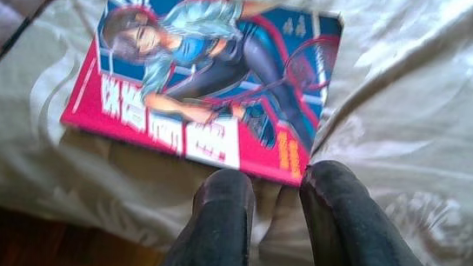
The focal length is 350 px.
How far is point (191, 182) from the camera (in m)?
0.29
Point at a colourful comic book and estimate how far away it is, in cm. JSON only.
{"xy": [216, 79], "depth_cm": 27.6}
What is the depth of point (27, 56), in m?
0.30
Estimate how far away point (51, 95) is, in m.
0.29
